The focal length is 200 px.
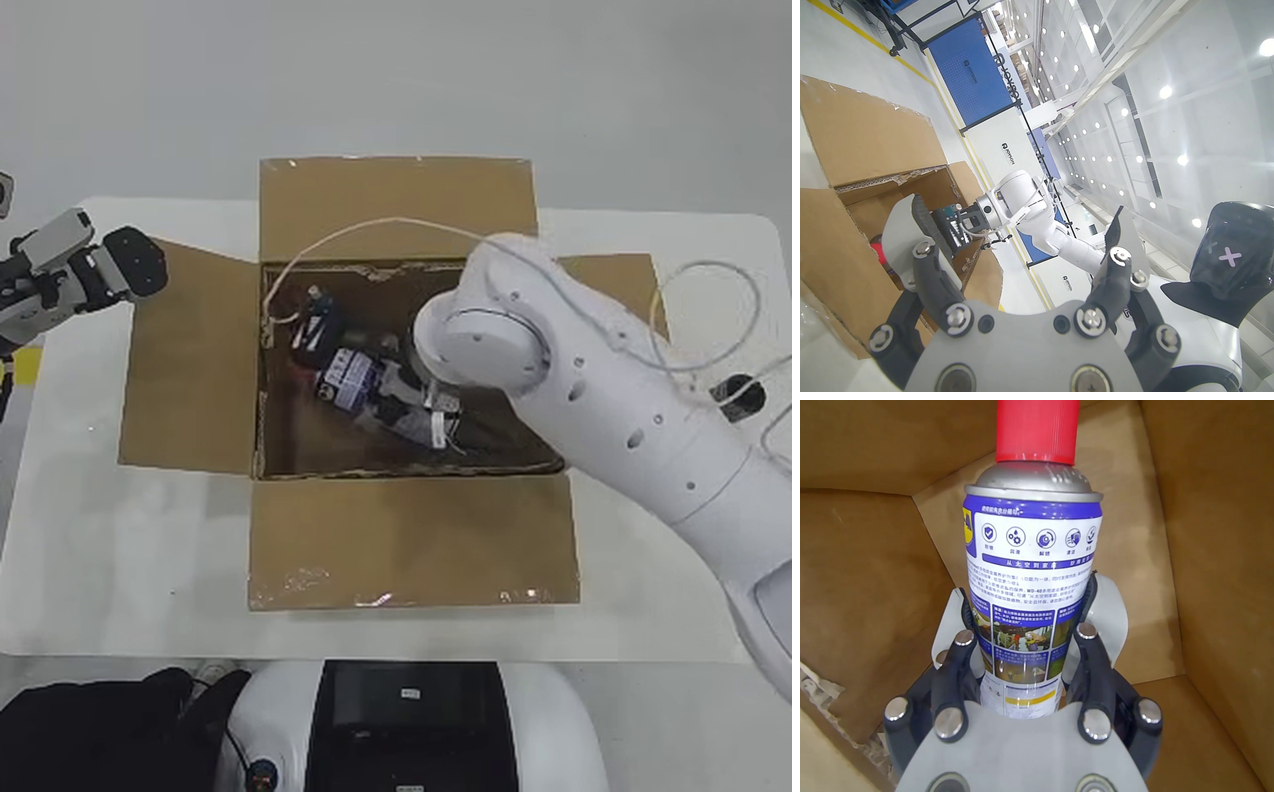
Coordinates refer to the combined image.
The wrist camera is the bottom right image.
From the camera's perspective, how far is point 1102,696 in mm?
67

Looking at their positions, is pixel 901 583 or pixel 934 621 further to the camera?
pixel 934 621

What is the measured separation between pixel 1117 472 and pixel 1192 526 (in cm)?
7.3

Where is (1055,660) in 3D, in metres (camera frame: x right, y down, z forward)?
(0.009, 0.035, 0.105)

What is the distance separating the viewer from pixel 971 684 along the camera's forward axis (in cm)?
8.0

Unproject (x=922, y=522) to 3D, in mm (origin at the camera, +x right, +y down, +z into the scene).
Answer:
(-116, -72, 189)

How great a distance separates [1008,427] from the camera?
0.066 meters

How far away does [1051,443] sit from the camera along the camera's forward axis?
2.59 inches

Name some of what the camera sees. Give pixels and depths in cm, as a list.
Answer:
- red plastic cap (1035, 418): 6.2 cm

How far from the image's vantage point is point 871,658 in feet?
0.375

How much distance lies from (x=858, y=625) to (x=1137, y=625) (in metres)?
0.239

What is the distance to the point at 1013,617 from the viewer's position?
85 millimetres

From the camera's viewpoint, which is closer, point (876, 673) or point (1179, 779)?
point (876, 673)

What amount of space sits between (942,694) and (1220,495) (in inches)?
6.46

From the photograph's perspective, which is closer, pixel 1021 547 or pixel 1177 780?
pixel 1021 547

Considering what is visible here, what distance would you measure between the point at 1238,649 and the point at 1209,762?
0.350 feet

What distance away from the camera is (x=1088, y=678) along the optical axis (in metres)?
0.072

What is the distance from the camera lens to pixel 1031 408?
0.061 m
